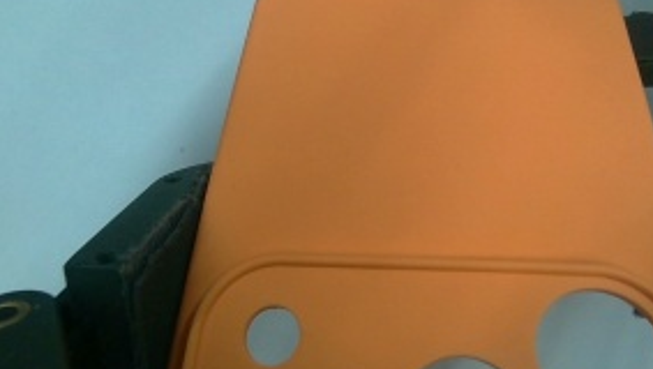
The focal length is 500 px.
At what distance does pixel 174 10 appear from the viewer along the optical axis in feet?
0.73

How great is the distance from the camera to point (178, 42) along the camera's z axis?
21.5cm

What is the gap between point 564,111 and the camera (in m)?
0.07

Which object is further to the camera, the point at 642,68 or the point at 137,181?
the point at 137,181

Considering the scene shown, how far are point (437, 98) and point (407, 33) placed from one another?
1.5cm

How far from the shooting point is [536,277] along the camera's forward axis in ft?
0.21

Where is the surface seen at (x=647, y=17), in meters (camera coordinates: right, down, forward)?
(0.096, -0.050, 0.139)

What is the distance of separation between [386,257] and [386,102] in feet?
0.08

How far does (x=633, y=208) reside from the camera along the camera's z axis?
0.07 metres

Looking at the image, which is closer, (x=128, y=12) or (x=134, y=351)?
(x=134, y=351)

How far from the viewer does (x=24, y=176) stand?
0.638 ft

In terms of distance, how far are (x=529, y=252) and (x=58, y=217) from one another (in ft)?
0.56

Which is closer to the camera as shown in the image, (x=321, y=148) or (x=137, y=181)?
(x=321, y=148)

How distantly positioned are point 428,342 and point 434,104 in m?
0.04

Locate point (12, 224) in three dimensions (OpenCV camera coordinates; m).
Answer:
(-0.109, 0.014, 0.187)

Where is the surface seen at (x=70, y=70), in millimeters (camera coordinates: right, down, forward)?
(-104, -47, 212)

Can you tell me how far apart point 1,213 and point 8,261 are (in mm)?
19

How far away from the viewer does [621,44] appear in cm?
8.0

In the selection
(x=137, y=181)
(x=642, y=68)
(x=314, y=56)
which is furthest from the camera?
(x=137, y=181)

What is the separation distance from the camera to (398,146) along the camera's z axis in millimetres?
75

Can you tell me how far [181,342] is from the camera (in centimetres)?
7.0

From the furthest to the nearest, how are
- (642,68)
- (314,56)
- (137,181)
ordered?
(137,181) > (642,68) > (314,56)

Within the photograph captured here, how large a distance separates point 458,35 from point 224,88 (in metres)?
0.14
